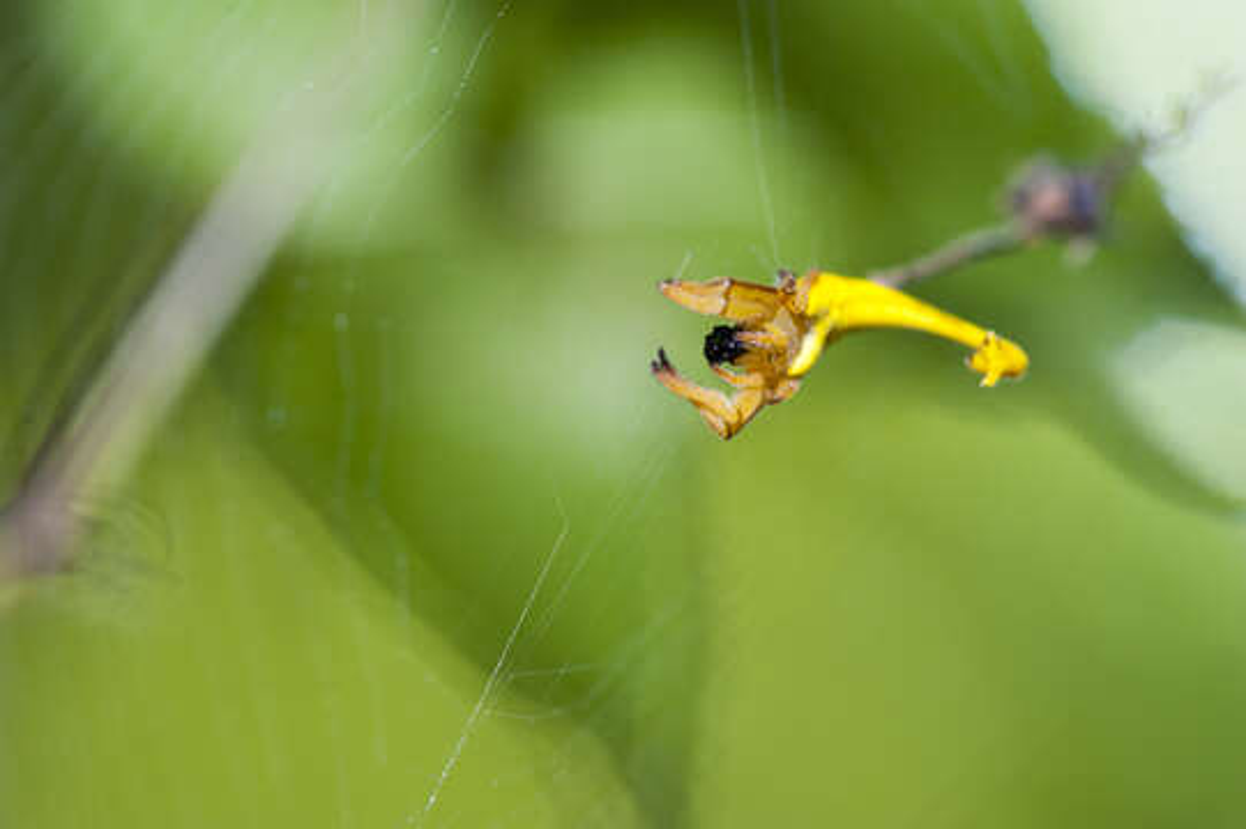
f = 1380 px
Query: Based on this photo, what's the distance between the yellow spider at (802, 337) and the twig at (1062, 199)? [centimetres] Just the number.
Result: 2.5
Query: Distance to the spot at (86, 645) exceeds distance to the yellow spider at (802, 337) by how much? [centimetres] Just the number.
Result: 3.4
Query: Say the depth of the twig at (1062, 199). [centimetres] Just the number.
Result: 8.7
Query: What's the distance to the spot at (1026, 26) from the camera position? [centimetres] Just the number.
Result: 9.5
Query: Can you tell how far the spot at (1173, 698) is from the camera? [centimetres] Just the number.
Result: 10.4
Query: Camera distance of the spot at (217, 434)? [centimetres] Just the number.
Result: 10.6
